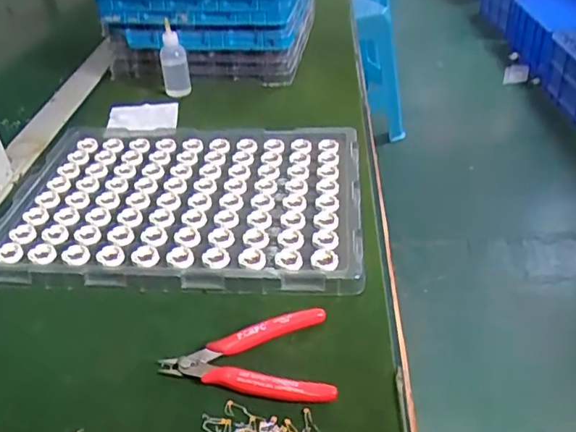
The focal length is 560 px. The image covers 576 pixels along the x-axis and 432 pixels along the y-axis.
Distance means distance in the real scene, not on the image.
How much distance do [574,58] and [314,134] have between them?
179.8cm

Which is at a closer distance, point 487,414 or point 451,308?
point 487,414

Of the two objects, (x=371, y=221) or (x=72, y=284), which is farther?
(x=371, y=221)

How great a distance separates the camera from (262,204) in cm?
54.5

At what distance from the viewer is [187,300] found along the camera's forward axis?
461 mm

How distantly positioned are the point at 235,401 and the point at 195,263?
0.139 meters

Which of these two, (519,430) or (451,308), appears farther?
(451,308)

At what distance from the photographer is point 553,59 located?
2.085m

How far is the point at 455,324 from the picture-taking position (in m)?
1.404

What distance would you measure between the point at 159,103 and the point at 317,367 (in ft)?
1.600

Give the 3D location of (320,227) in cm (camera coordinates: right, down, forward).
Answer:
(3.0, 1.1, 51.1)

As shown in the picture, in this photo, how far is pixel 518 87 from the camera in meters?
2.394

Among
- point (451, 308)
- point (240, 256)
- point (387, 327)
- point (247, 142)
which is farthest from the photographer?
point (451, 308)

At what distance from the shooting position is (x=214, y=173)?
0.597m

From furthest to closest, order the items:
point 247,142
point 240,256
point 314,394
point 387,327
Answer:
1. point 247,142
2. point 240,256
3. point 387,327
4. point 314,394

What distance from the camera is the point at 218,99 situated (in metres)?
0.798

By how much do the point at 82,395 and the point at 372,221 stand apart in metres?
0.292

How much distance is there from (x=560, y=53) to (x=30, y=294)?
81.59 inches

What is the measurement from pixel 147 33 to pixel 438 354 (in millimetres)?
1000

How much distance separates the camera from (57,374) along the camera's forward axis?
41.1 cm

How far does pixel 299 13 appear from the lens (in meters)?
0.859

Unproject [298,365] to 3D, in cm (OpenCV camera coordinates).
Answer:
(0.8, 10.7, 39.8)

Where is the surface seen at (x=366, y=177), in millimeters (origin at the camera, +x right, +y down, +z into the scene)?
(82, -40, 587)
